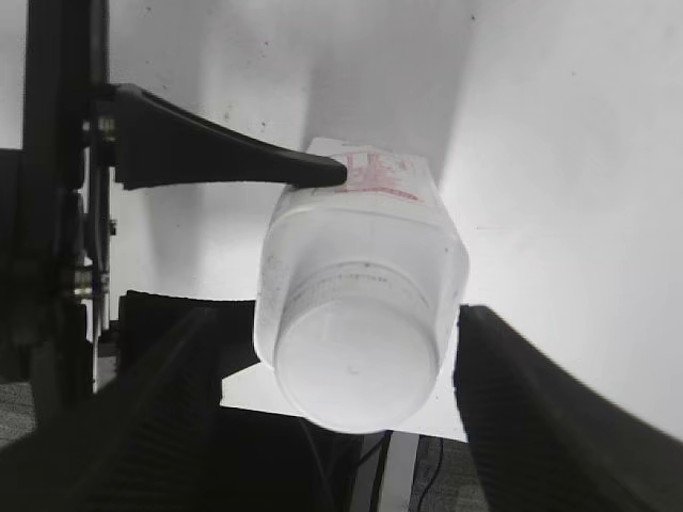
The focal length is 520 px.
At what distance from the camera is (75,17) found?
0.445ft

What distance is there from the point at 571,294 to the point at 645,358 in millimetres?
51

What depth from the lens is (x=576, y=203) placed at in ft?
0.749

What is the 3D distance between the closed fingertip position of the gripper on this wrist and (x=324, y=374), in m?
0.009

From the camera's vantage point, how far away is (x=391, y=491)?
657 millimetres

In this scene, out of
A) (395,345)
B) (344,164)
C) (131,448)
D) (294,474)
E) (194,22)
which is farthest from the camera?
(294,474)

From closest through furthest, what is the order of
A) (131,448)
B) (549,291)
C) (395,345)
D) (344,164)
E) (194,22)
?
(131,448) → (395,345) → (344,164) → (194,22) → (549,291)

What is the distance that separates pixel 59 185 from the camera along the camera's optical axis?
13.2 centimetres

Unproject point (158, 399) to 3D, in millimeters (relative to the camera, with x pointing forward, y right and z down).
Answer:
(84, -30, 26)

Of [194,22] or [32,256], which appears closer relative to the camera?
[32,256]

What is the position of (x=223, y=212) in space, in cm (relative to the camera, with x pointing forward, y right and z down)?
(24.4, -5.6, -1.1)

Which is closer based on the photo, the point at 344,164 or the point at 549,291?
the point at 344,164

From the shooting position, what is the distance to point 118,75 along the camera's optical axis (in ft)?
0.738

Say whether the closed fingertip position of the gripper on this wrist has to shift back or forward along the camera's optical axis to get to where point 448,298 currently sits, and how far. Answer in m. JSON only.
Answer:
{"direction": "forward", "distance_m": 0.021}

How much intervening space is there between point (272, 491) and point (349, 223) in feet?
1.204

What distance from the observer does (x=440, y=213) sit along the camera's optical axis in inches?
6.04

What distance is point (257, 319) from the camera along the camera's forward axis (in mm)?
153

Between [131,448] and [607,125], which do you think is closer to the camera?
[131,448]

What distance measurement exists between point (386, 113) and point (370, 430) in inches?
5.32

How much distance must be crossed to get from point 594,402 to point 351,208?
0.078m

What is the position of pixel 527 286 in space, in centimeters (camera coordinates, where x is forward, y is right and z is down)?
(24.5, 8.6, 2.3)

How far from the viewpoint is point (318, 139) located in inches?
8.86

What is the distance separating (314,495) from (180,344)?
0.390 meters

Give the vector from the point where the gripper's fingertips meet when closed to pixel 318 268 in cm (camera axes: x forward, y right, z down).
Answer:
(1.1, -0.5, -1.7)

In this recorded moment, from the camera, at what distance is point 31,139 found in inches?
5.03

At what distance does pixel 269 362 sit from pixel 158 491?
2.81 inches

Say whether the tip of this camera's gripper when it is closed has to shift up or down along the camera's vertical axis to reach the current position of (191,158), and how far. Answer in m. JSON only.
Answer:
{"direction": "up", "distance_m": 0.047}
